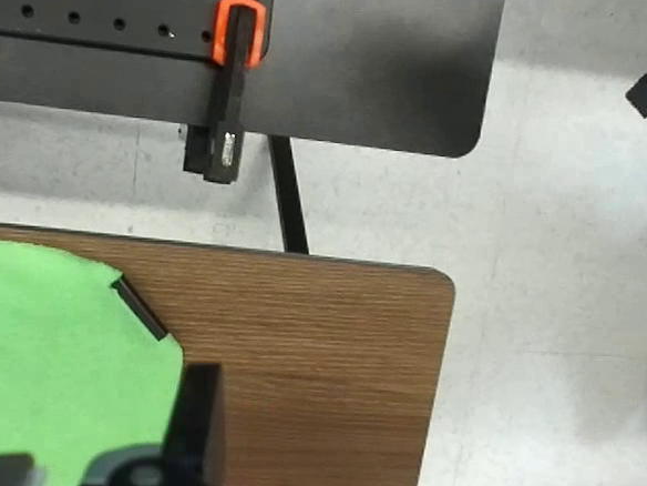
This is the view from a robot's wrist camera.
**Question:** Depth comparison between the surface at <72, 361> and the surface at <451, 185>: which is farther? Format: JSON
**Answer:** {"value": "surface at <451, 185>"}

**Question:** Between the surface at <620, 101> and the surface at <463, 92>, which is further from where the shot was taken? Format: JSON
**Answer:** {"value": "surface at <620, 101>"}

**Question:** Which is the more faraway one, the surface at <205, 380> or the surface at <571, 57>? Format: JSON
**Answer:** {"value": "surface at <571, 57>"}

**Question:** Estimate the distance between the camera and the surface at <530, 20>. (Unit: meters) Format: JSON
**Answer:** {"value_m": 1.24}

